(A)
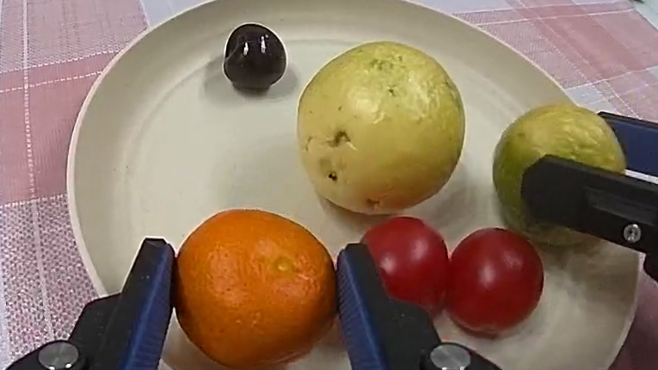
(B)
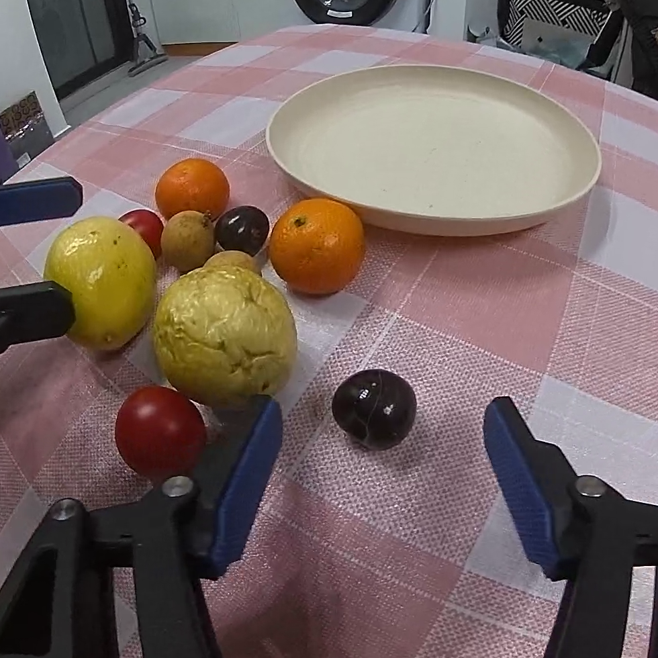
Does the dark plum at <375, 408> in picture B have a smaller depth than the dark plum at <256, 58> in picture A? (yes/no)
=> Yes
